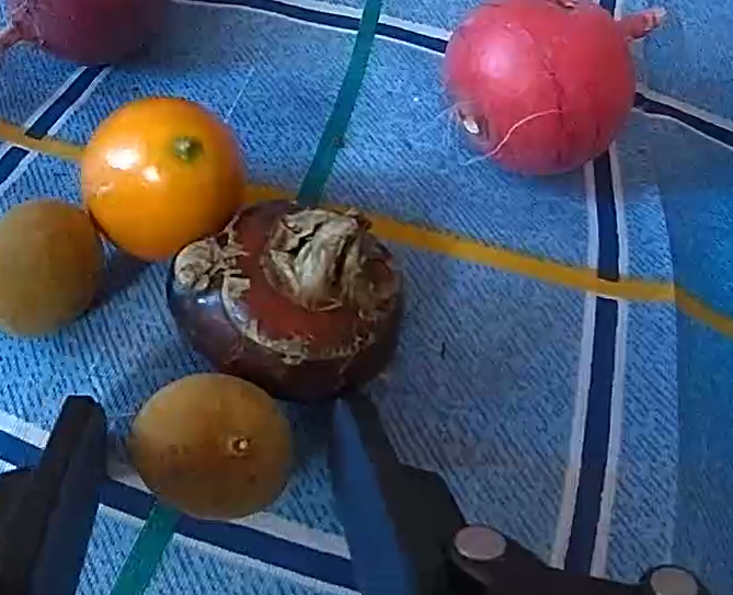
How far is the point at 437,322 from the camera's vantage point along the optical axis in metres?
0.150

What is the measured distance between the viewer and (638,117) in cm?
19.9

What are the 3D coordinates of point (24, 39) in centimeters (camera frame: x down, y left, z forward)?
(-7.4, 9.6, 16.5)

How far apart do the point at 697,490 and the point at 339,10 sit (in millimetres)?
174

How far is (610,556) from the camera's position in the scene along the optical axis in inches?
4.75

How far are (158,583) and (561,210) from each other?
0.131m

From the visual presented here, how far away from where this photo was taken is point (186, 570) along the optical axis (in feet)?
0.362

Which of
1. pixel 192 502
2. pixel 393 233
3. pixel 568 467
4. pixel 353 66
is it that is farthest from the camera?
pixel 353 66

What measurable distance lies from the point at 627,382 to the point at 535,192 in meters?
0.059

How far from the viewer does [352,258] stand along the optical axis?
12.3 cm

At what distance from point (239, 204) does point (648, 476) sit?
0.338 feet

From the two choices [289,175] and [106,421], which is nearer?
[106,421]

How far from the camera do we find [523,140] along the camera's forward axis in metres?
0.157

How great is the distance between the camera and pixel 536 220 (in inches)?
6.69

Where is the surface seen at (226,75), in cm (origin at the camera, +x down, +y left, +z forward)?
(-6.6, 4.0, 18.9)

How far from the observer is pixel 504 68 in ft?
0.491

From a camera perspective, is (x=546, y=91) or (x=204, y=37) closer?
(x=546, y=91)
